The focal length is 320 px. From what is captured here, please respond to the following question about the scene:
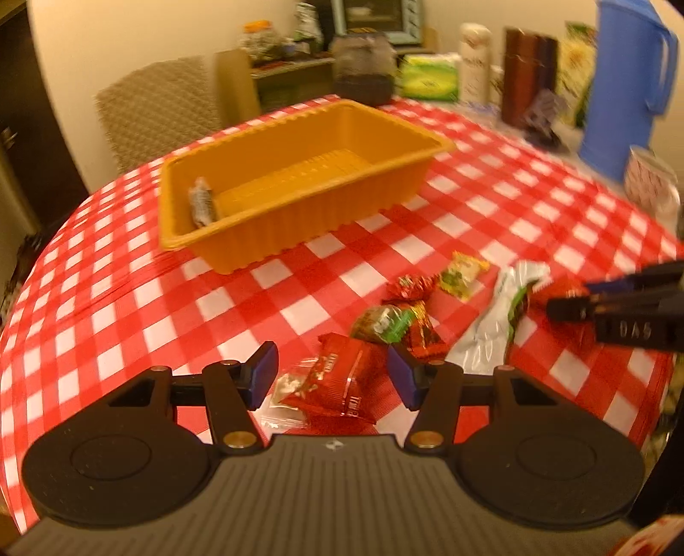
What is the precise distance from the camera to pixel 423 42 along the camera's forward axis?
118.7 centimetres

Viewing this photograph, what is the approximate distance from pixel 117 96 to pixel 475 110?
1100 millimetres

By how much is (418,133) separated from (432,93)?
41.2 cm

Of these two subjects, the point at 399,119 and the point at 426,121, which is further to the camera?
the point at 426,121

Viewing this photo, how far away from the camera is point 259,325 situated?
23.1 centimetres

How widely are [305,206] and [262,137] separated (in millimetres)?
186

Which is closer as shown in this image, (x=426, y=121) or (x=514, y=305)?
(x=514, y=305)

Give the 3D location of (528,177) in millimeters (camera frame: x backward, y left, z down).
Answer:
(-348, -255, -121)

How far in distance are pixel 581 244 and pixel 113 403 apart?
1.208 ft

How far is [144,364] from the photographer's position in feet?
0.695

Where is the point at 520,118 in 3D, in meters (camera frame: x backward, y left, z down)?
(-0.471, -0.349, -0.282)

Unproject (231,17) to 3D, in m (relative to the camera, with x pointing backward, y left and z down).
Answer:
(-0.993, 0.436, -1.081)

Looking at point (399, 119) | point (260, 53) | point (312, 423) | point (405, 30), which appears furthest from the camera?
point (405, 30)

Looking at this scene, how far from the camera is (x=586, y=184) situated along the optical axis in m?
0.329

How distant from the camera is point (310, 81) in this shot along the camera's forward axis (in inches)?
53.36

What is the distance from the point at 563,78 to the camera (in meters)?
0.499

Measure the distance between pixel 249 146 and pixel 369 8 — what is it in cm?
118.3

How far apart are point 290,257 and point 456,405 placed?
8.89 inches

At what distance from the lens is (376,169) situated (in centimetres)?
24.7

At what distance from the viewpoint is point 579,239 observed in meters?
0.256

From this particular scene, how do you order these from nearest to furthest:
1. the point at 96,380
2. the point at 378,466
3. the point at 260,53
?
the point at 378,466 < the point at 96,380 < the point at 260,53

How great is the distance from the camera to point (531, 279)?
20.0 cm

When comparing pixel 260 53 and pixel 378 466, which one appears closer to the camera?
pixel 378 466
